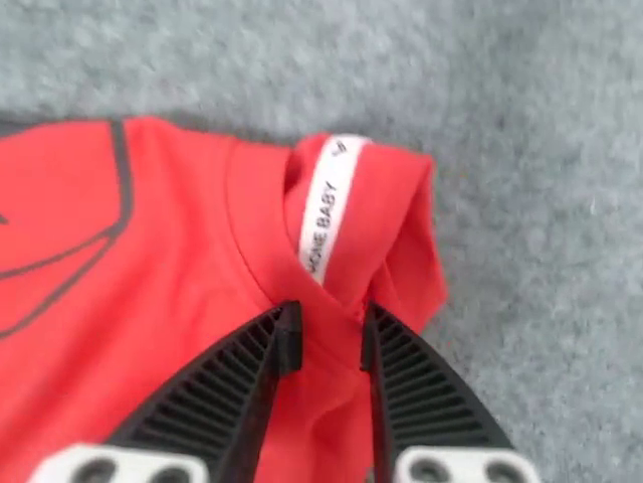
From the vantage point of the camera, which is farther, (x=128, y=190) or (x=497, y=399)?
(x=497, y=399)

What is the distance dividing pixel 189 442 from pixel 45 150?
9.4 centimetres

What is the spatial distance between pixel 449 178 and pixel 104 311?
117mm

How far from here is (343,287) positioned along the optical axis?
136 millimetres

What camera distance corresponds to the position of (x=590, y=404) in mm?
171

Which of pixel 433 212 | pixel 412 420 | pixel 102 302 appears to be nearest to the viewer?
pixel 412 420

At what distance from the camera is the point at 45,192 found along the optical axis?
12.7 cm

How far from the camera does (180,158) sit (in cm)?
13.3

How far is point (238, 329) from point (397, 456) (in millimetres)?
52

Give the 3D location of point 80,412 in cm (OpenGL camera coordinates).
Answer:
(-7.1, -4.8, -12.9)

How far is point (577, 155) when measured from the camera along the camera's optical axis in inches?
6.49

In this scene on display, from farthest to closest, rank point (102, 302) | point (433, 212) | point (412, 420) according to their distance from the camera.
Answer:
point (433, 212) > point (102, 302) > point (412, 420)

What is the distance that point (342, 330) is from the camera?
13.5cm

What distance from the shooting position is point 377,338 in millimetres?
113

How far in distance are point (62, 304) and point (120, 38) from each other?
8.1cm

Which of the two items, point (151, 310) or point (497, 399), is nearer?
point (151, 310)

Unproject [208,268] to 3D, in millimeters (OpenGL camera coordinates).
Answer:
(-37, -8, -135)

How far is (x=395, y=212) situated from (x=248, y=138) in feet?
0.177

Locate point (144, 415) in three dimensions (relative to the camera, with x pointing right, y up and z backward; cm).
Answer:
(-3.4, -3.2, -8.4)

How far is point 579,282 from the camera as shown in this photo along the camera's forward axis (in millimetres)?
168

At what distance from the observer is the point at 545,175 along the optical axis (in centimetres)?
16.3

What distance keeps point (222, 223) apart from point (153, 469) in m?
0.076
